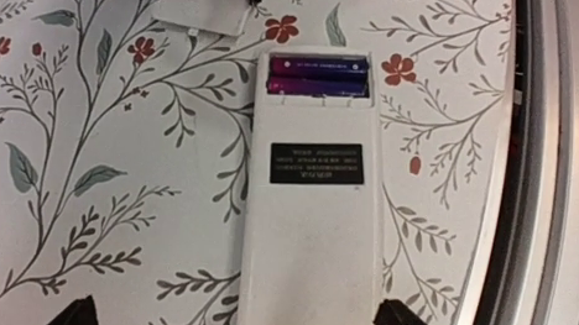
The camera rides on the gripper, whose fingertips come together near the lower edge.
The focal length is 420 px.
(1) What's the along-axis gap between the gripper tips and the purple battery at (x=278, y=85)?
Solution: 10.8 cm
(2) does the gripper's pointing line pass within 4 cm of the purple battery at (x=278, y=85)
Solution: yes
